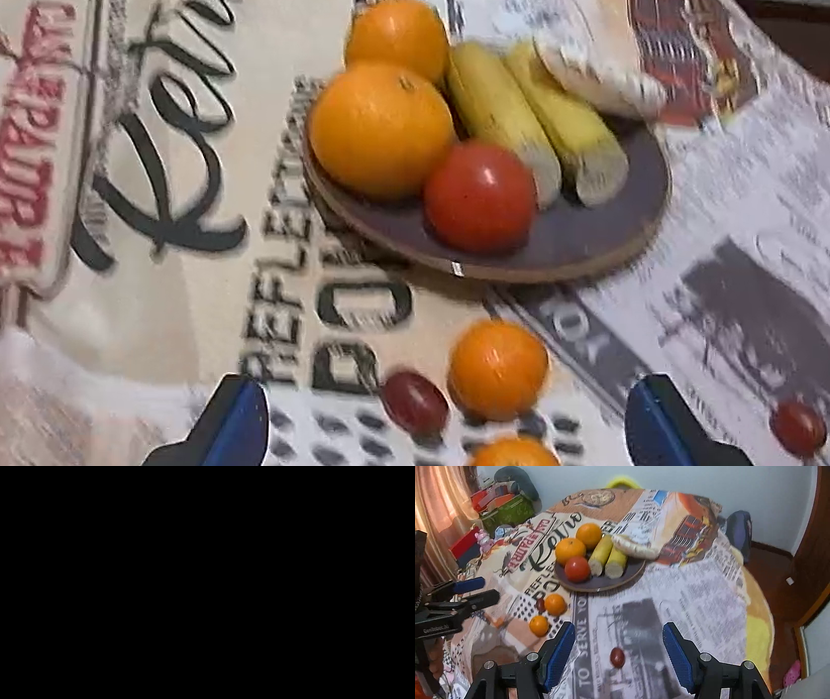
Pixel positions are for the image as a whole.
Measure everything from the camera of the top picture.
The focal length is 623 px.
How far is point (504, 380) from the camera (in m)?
0.219
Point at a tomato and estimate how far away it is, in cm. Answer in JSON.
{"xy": [482, 197], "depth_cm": 25.9}
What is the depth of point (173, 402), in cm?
21.8
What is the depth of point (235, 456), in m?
0.095
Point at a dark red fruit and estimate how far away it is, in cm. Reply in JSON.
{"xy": [415, 398], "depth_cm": 22.0}
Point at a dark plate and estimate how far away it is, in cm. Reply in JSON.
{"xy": [589, 240], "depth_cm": 29.0}
